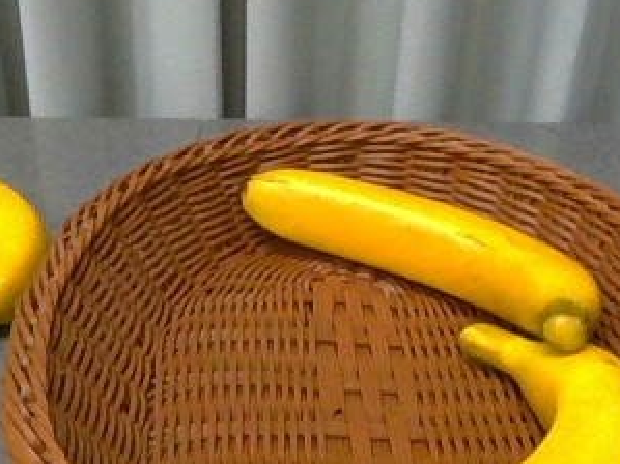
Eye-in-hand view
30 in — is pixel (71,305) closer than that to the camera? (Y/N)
Y
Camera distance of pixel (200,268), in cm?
40.5
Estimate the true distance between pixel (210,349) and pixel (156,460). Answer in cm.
7.1
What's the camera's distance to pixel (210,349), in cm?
35.4
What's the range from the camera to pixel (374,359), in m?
0.356
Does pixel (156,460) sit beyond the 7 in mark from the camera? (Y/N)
Y
